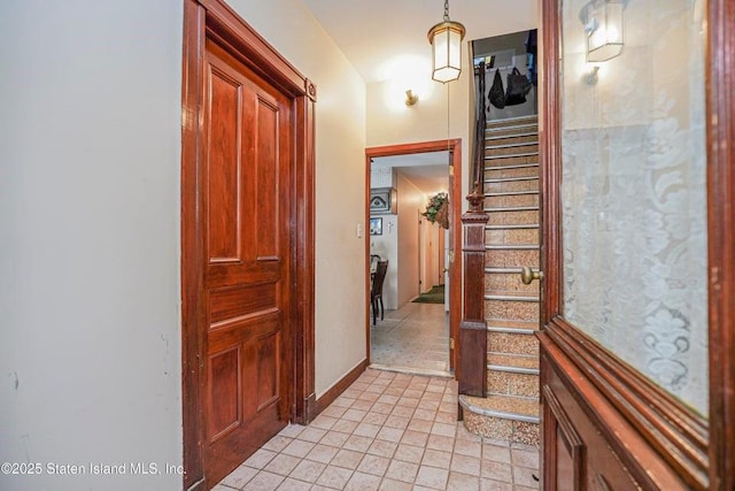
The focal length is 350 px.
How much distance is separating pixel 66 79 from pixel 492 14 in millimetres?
2469

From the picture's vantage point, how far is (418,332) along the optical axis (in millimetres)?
4504

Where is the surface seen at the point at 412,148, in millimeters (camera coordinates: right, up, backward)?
(415, 882, -3162)

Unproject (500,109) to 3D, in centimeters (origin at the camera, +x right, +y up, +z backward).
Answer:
(216, 220, -562)

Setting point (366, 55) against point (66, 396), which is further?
point (366, 55)

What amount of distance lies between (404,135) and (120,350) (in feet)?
8.95

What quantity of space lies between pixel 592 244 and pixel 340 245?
2112 millimetres

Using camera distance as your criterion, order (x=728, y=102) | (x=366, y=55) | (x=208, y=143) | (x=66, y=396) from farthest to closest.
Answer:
(x=366, y=55) → (x=208, y=143) → (x=66, y=396) → (x=728, y=102)

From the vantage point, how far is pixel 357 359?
9.96ft

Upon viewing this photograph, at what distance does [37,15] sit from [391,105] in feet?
8.75

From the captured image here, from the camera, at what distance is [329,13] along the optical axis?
230 cm

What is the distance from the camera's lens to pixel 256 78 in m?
1.93

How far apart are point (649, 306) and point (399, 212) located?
19.3ft

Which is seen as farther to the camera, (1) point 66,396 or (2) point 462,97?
(2) point 462,97

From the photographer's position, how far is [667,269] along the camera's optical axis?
1.56ft

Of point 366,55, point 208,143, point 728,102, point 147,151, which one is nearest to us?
point 728,102

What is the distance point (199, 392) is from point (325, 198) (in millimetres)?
1500

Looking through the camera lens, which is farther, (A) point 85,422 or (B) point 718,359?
(A) point 85,422

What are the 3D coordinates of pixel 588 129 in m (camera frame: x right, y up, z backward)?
(0.51, 0.27, -0.79)

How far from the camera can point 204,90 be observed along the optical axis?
5.09 feet

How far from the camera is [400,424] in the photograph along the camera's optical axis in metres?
2.21

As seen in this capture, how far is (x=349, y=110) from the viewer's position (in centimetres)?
295

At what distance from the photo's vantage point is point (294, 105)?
224cm
